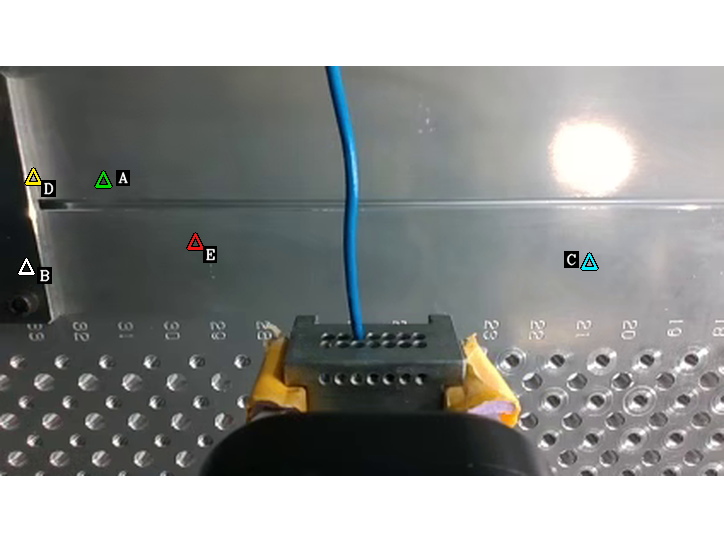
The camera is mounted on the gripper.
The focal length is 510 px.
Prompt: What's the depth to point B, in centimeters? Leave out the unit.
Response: 21.3

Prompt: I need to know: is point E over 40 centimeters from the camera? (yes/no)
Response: no

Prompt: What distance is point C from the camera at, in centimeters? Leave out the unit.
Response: 21.7

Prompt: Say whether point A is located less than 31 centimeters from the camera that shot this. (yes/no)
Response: yes

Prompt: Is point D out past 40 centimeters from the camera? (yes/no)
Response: no

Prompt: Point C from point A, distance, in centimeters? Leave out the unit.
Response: 20.2

